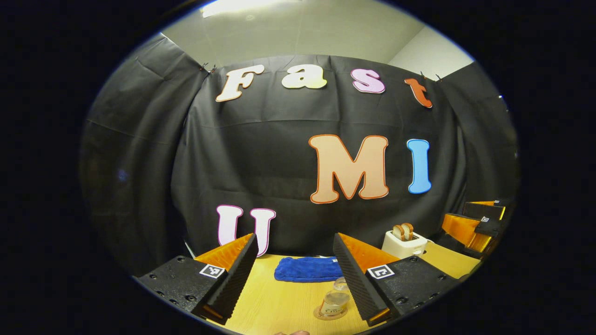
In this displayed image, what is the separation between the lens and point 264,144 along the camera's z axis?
2.012 feet

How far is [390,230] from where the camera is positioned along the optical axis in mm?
541

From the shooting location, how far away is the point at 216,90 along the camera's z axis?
0.743 m

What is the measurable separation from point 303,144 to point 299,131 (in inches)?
2.57

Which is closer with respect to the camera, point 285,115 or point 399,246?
point 399,246

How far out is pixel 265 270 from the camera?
0.442m

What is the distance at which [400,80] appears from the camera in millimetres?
620

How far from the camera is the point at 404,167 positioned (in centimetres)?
55.5

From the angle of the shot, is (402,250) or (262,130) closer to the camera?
(402,250)

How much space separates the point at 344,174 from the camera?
571 millimetres

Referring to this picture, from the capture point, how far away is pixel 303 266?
1.473ft

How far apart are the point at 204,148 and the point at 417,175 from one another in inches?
41.22

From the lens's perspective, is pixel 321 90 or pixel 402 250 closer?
pixel 402 250

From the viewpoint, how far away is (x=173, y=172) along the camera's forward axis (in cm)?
60.9

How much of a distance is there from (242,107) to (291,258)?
0.834 m

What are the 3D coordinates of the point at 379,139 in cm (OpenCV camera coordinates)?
(35.8, -15.0, 57.6)

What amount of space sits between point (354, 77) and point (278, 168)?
758mm

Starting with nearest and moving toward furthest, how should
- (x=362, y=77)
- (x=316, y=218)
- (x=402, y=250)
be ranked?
(x=402, y=250) < (x=316, y=218) < (x=362, y=77)

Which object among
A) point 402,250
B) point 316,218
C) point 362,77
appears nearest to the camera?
point 402,250

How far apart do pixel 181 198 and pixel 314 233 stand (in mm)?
695

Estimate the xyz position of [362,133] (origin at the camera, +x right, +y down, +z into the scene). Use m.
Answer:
(0.288, -0.181, 0.598)

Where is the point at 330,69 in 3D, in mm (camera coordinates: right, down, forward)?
(196, -691, 690)

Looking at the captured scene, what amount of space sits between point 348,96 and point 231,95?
0.664 metres
